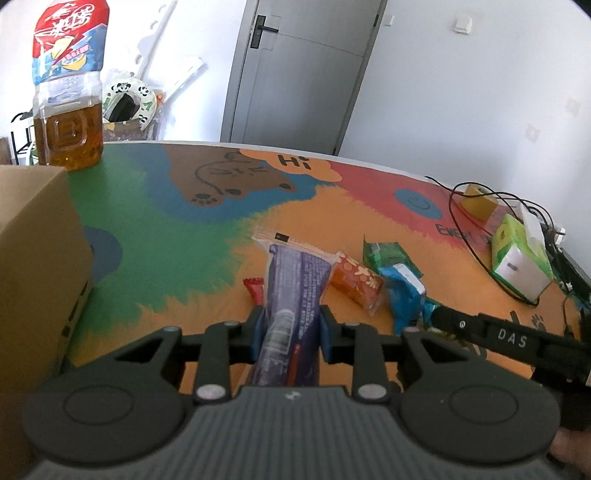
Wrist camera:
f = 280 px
(1) I need to know which is nearer the camera, the surface at 464,305 or the surface at 364,139. Use a full sentence.
Solution: Looking at the surface at 464,305 and the surface at 364,139, what sits nearer the lens is the surface at 464,305.
(2) How far away does the surface at 448,160 sit from the point where this was shot? Use a full sentence.
Solution: The surface at 448,160 appears at a camera distance of 0.995 m.
(3) which one is more distant the surface at 182,91 or the surface at 393,187
Use a full sentence.
Solution: Comparing the surface at 182,91 with the surface at 393,187, the object at greater depth is the surface at 182,91.
(4) Depth of the surface at 133,69 from the viewer? Use a full sentence.
Solution: The surface at 133,69 lies at roughly 1.185 m from the camera.
(5) At what distance from the camera does the surface at 426,201 appear? Use a full sentence.
Solution: The z-distance from the camera to the surface at 426,201 is 0.452 m.
(6) I want to know how far the surface at 393,187 is from the surface at 426,201. Use a full sentence.
Solution: Going straight from the surface at 393,187 to the surface at 426,201 covers 0.069 m.
